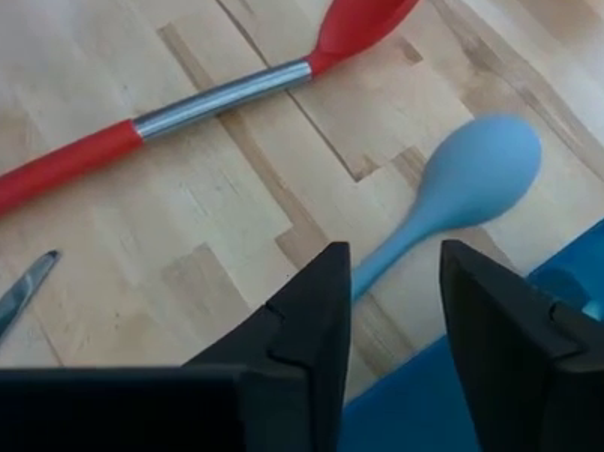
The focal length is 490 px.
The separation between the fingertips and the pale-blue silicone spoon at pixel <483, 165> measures 7 in.
